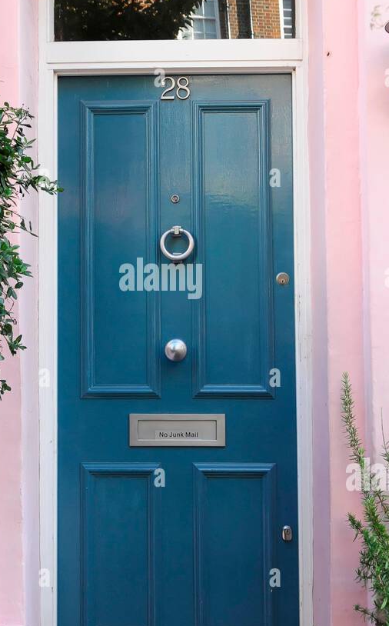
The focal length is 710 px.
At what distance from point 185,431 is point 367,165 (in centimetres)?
124

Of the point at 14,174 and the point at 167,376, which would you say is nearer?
the point at 14,174

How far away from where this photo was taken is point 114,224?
2928mm

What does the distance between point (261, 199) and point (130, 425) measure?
1068 millimetres

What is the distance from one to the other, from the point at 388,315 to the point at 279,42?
48.3 inches

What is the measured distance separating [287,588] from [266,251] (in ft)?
4.45

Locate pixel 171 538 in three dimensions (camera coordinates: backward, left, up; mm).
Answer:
(-2884, 93, -911)

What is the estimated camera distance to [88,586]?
2.87 meters

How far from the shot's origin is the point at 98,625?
2861 millimetres

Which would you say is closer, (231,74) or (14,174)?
(14,174)

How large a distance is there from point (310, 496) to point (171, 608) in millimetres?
721

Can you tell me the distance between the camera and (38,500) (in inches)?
111

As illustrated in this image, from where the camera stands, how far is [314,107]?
2804 millimetres

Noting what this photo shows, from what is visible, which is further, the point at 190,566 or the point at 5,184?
the point at 190,566

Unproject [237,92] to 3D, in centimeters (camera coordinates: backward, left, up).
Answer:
(-296, -17, 91)

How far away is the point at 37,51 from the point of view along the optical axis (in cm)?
287

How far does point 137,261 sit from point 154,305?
0.65ft

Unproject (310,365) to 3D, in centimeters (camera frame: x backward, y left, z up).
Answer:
(-290, -46, -21)

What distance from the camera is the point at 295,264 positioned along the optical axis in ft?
9.59

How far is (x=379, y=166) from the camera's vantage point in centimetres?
254

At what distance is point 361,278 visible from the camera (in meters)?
2.64
